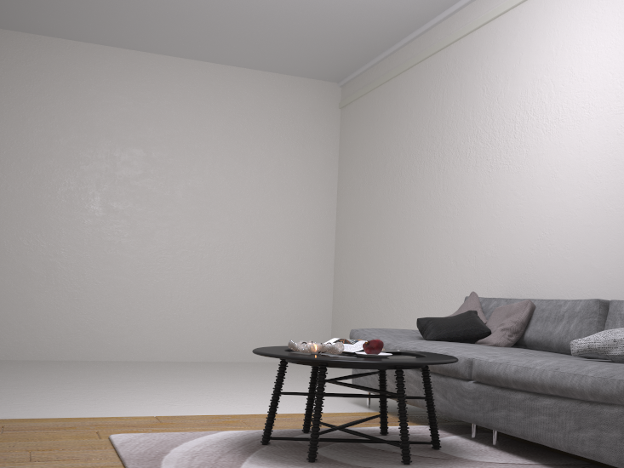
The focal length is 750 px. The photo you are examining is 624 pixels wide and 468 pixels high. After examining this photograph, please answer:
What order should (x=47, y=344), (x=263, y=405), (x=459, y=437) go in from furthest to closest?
(x=47, y=344) → (x=263, y=405) → (x=459, y=437)

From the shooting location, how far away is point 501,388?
11.3 ft

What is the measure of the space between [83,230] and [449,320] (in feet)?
14.3

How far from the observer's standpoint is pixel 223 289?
8134 mm

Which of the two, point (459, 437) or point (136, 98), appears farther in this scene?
point (136, 98)

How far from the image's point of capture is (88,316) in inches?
301

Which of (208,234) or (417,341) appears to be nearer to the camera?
(417,341)

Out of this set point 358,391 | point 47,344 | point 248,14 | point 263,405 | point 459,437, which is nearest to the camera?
point 459,437

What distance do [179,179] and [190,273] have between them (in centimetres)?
101

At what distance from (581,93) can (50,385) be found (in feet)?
13.7

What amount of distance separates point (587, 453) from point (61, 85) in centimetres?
646

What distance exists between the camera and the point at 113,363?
7382 millimetres

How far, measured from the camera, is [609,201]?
4.49 meters

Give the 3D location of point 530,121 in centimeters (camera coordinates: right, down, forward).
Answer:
(154, -80, 529)

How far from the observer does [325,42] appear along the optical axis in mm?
7444

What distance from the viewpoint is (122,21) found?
7174mm

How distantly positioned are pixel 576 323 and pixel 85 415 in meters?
2.77

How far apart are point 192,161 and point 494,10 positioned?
12.0 feet

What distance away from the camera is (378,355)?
3286mm

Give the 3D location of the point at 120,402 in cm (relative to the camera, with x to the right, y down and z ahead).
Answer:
(-120, 106, 474)

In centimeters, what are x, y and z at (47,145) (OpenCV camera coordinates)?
(-262, -88, 762)

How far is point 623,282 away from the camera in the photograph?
432 cm

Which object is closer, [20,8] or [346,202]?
[20,8]
